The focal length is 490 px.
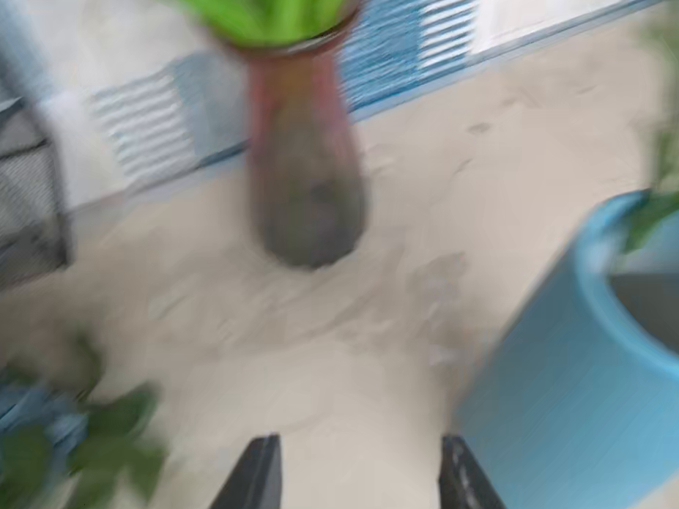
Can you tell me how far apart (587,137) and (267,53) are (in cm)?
38.0

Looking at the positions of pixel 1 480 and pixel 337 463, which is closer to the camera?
pixel 1 480

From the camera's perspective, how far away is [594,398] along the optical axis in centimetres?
18.0

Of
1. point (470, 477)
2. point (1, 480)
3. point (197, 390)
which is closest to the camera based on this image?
point (470, 477)

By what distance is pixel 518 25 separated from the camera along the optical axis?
1.895ft

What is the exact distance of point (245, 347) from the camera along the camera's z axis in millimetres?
394

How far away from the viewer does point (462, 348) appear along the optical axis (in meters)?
0.39

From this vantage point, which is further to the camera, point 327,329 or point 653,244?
point 327,329

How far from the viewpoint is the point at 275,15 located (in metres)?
0.25

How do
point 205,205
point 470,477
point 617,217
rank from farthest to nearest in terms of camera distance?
point 205,205 → point 617,217 → point 470,477

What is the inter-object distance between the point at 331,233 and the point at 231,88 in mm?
182

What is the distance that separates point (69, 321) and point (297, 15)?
303 mm

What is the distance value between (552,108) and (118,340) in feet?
1.54

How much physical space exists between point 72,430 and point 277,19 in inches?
9.28

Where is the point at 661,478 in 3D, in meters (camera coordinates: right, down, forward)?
(0.129, 0.082, 0.206)

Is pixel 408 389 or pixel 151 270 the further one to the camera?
pixel 151 270

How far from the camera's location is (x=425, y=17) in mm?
508

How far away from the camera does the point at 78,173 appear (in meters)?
0.46

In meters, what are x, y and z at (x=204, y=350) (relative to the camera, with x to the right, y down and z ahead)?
(-0.103, 0.066, 0.395)

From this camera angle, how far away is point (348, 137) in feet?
1.15

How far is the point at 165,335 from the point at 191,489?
108 millimetres

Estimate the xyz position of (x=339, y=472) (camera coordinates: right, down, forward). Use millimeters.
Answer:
(0, 132, 349)

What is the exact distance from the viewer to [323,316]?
1.330 feet
